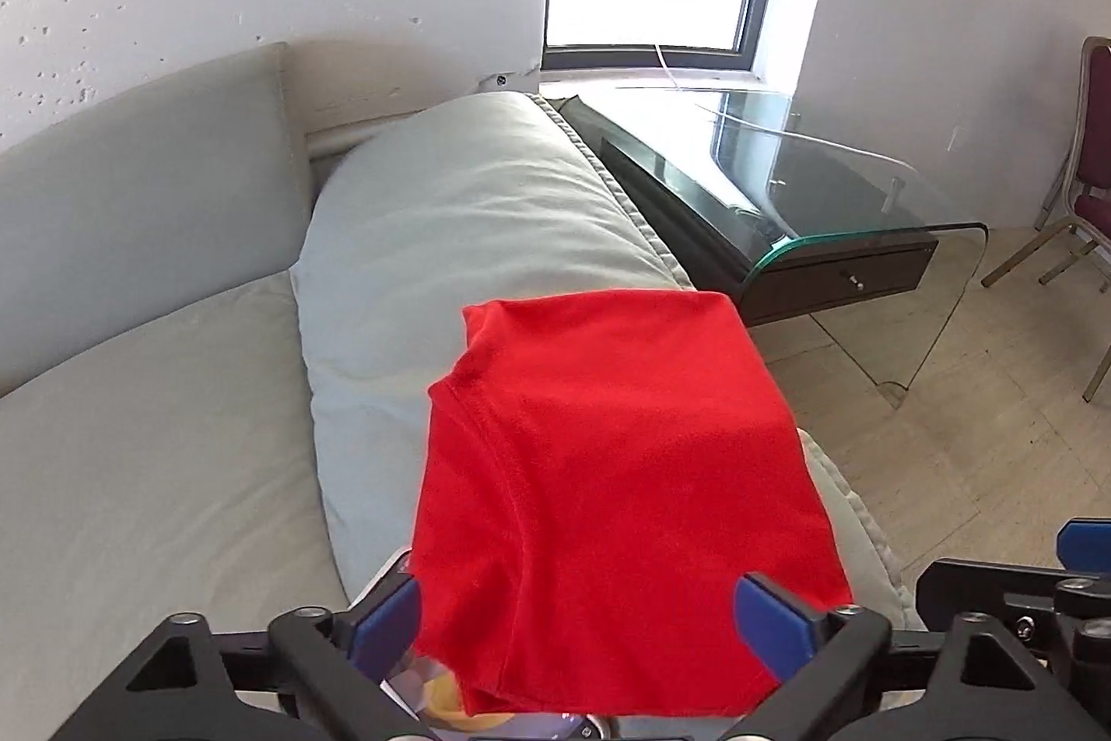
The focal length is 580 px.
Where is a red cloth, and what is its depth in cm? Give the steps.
Location: (617, 462)
Edges: (419, 503), (821, 503)
Span in the image = 821 - 419 = 402 px
True span ≈ 21.0 cm
Distance from the camera = focal length * true span / span in the image = 580 * 21.0 / 402 = 30.3 cm
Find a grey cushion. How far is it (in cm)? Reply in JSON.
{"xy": [168, 195], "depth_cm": 45.9}
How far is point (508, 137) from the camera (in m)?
0.522
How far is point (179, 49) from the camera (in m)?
0.440
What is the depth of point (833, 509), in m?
0.322
